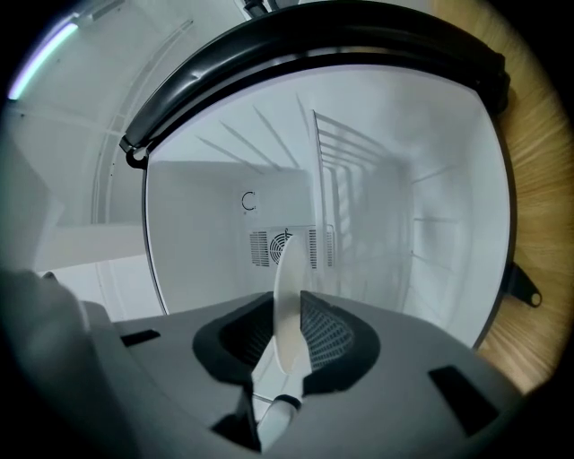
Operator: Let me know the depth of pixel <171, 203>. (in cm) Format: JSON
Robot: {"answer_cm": 17.8}
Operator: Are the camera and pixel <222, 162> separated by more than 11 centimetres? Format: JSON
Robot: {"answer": true}
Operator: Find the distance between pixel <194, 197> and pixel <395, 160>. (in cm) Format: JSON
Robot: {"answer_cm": 37.8}
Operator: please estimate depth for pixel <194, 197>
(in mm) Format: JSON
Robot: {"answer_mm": 217}
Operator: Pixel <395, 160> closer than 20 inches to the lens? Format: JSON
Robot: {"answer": true}
